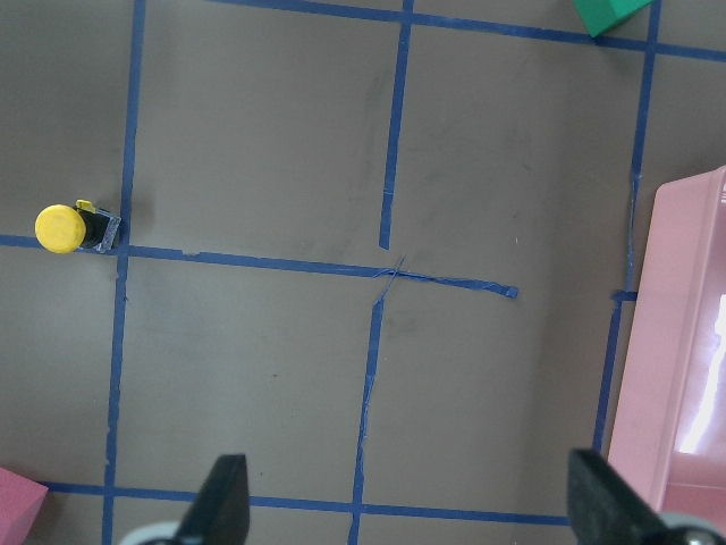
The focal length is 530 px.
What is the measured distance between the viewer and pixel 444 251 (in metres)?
0.504

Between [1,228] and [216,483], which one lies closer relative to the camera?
[216,483]

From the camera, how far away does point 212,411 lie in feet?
1.670

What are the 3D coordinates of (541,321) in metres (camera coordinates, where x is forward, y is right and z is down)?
(0.514, 0.173, 0.046)

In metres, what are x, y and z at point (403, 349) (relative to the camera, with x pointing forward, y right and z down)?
(0.511, 0.038, 0.072)

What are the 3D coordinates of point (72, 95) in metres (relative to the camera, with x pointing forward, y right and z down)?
(0.478, -0.266, -0.162)

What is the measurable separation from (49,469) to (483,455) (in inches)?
16.71

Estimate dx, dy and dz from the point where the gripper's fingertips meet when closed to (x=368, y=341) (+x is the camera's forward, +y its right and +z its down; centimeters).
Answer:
(34.8, -0.9, 0.7)

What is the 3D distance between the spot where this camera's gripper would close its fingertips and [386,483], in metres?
0.391

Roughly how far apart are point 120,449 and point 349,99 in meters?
0.399

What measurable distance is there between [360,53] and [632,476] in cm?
46.0

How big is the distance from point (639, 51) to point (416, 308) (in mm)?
320

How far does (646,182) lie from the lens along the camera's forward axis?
1.659ft

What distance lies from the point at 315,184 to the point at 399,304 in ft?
0.456

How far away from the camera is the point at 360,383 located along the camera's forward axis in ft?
1.681

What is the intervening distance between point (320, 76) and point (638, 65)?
0.299 metres

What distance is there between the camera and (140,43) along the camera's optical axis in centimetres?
47.6

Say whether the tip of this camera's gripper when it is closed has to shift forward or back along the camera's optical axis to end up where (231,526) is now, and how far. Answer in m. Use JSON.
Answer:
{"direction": "back", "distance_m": 0.032}

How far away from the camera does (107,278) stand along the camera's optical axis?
0.494m

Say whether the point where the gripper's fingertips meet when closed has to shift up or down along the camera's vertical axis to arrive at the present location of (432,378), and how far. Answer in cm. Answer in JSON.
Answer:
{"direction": "down", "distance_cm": 4.4}

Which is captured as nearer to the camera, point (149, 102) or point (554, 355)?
point (149, 102)

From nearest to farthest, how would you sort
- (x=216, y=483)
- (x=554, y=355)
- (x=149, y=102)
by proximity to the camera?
1. (x=216, y=483)
2. (x=149, y=102)
3. (x=554, y=355)

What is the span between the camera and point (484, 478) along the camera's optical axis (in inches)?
20.71

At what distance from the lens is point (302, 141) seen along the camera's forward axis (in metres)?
0.489

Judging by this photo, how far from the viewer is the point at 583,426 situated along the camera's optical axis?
525 millimetres

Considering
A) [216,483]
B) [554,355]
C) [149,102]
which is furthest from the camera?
[554,355]

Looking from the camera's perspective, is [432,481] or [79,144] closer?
[79,144]
